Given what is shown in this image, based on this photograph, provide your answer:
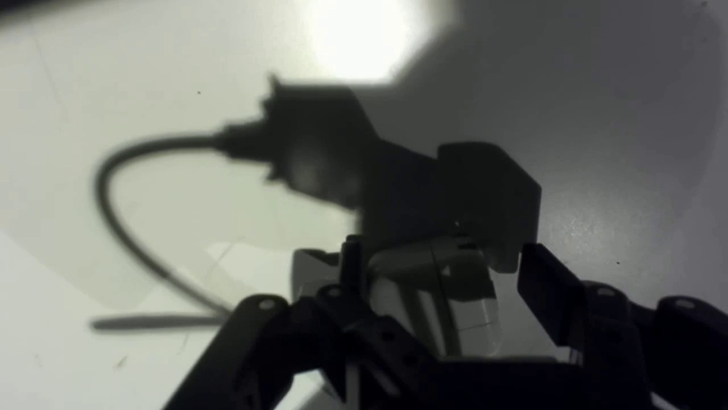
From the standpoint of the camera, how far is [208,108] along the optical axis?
0.159 metres

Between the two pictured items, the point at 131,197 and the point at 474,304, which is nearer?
the point at 474,304

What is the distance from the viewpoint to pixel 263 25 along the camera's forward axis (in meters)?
0.149

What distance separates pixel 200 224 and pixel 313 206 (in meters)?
0.048

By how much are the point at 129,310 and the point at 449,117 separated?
0.532ft

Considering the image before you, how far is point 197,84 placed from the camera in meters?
0.157

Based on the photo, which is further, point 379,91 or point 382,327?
point 379,91

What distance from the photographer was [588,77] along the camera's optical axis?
0.489 ft

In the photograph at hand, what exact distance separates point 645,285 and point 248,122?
174 mm

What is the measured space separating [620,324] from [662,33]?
4.20 inches

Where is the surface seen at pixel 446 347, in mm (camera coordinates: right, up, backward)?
(29, -49, -147)

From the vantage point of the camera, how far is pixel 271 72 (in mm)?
154

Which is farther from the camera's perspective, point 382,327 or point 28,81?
point 28,81

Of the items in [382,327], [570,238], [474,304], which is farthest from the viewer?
[570,238]

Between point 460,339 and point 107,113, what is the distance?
15.7cm

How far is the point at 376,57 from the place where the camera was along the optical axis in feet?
0.494

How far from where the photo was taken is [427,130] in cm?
15.7

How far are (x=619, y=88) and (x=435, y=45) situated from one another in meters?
0.067

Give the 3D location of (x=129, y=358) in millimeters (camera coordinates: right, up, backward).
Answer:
(-111, -71, -196)

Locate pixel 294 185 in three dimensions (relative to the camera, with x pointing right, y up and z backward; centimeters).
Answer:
(-2.8, 0.9, -16.6)

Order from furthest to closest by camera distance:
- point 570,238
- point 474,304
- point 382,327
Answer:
point 570,238 → point 474,304 → point 382,327

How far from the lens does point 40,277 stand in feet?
0.608

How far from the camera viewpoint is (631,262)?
0.561 ft
